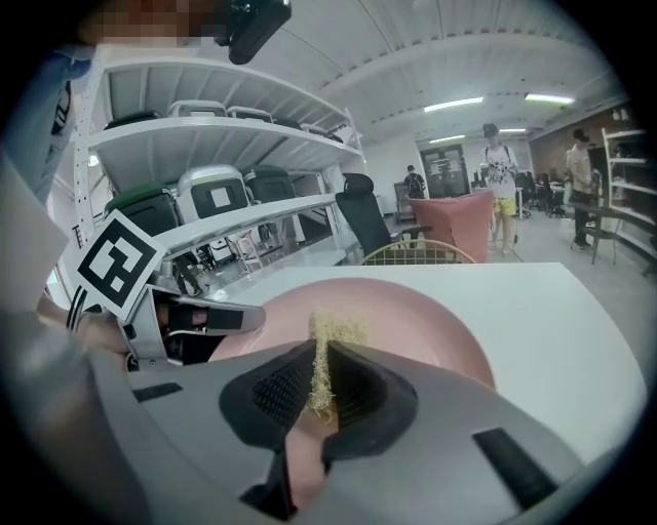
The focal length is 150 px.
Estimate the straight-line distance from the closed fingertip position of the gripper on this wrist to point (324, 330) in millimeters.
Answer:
11

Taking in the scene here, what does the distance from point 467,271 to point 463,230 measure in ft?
3.425

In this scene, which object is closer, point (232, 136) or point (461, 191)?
point (232, 136)

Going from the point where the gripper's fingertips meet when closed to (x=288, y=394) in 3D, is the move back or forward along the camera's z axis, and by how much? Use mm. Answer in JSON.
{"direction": "back", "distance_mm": 30}

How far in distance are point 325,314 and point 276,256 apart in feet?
5.280

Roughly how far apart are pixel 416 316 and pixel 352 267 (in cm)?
27.5

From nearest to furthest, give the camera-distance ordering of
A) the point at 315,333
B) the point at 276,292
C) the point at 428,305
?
the point at 315,333 < the point at 428,305 < the point at 276,292

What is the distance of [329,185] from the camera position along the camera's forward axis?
1.774 meters

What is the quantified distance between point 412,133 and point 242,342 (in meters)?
5.639

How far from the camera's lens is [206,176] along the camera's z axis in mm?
492

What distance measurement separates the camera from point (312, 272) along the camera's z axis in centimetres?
46.7

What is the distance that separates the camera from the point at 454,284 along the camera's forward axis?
217mm

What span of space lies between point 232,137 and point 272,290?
778 mm

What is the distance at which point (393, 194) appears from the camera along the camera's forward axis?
4.209m

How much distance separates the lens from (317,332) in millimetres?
113

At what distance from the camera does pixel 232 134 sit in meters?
0.538

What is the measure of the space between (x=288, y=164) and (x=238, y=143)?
0.652 meters

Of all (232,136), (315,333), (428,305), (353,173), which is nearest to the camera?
(315,333)

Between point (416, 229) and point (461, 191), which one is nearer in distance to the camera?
point (416, 229)

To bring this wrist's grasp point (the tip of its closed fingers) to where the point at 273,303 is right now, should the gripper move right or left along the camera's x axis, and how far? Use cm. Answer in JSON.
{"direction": "left", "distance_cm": 6.0}

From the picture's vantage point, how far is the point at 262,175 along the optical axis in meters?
0.701

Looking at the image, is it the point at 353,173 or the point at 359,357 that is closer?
the point at 359,357

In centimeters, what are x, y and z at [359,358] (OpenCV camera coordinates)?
(2.0, 5.4, 8.2)

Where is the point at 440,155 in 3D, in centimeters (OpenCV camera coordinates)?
(344.3, -329.9, 338.1)

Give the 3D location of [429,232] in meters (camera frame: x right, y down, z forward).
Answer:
(0.864, -0.281, 1.124)

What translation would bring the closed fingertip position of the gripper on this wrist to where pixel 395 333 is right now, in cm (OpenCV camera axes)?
(8.0, 1.7, 3.8)

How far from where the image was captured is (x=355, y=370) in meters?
0.079
